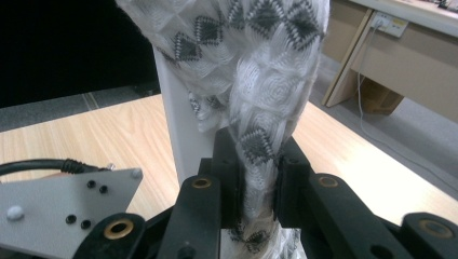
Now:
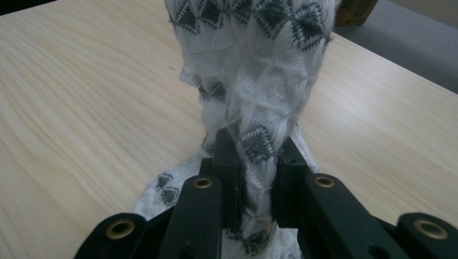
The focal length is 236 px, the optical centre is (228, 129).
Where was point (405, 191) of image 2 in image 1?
hidden
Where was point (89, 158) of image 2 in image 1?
hidden
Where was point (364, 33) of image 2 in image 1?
[391, 123]
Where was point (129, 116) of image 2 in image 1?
hidden
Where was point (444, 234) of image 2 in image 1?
on the gripper
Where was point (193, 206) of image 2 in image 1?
on the gripper
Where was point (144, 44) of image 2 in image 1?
hidden
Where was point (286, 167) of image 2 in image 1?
on the gripper
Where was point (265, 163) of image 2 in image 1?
moved
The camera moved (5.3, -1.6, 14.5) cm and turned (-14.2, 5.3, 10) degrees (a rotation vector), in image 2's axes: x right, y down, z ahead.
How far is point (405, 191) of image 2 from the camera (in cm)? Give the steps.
Same point in image 1: hidden, so can't triangulate
Depth by eye ≈ 18.2 cm
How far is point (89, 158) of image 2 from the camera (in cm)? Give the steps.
Same point in image 1: hidden, so can't triangulate
Depth by eye ≈ 17.2 cm
